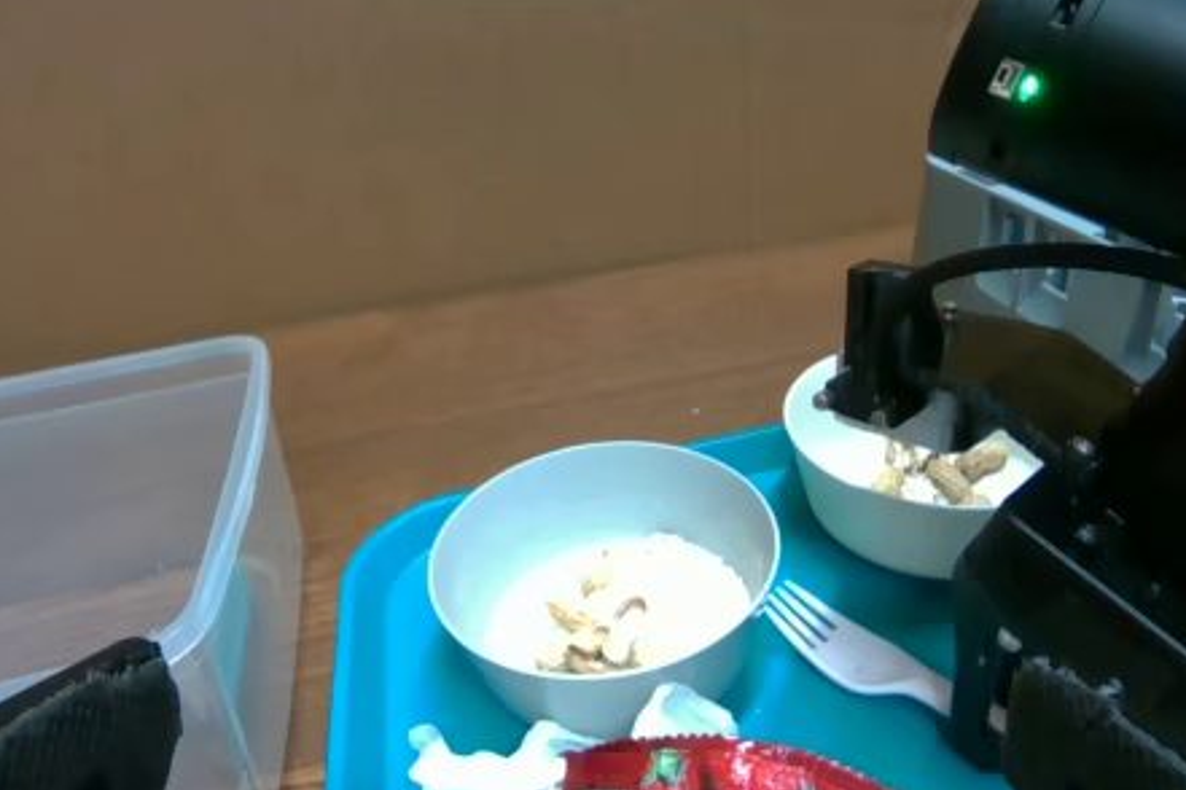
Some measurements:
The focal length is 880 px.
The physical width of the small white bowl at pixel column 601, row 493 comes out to 11.7 centimeters.
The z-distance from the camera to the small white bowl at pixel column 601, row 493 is 35.6 centimeters.
